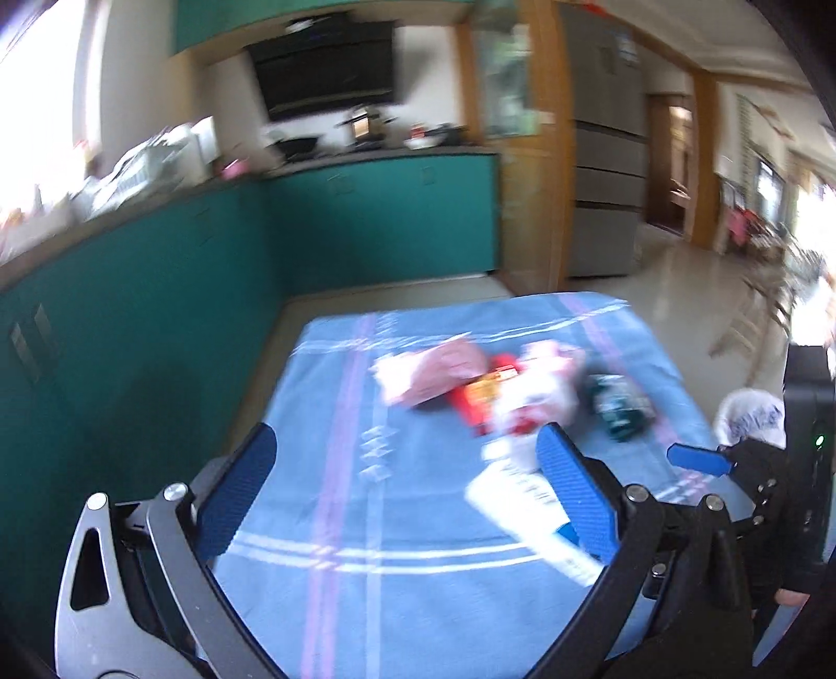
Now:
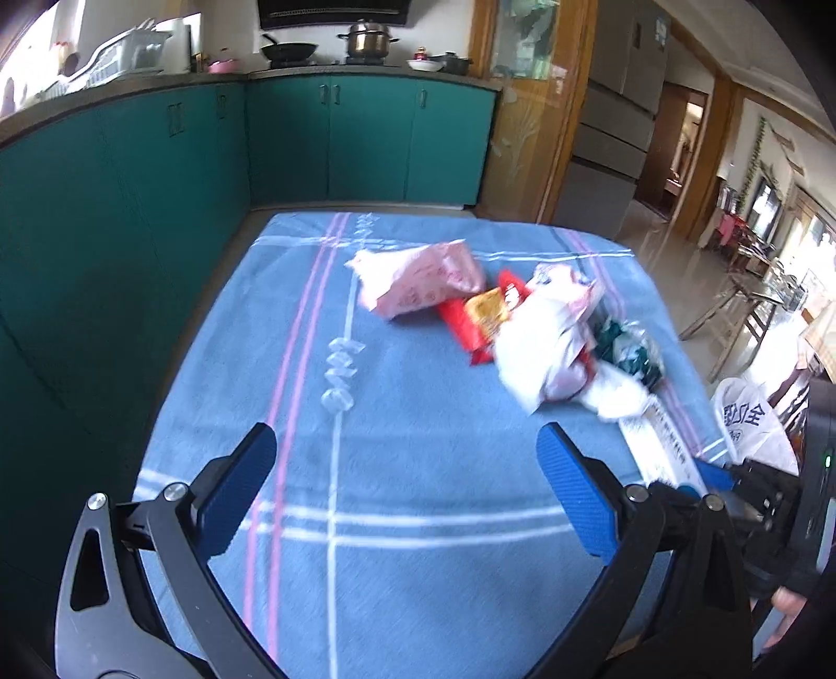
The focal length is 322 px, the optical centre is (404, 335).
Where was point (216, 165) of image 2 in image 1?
[246, 265]
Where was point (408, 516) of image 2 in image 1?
[431, 551]
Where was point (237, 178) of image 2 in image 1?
[268, 274]
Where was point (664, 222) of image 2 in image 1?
[679, 238]
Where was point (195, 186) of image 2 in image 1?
[231, 286]
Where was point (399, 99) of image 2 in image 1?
[406, 180]
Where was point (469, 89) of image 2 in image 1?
[466, 157]
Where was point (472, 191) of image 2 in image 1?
[488, 257]
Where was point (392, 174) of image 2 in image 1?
[412, 254]
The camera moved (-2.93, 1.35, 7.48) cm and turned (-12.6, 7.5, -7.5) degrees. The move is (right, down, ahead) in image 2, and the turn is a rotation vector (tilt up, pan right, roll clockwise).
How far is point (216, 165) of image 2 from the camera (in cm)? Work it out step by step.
In image 1: (246, 265)
Lens distortion: too large to triangulate
Estimated depth ~ 97.6 cm
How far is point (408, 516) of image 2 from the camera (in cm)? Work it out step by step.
In image 1: (431, 551)
Lens distortion: too large to triangulate
Estimated depth ~ 16.2 cm
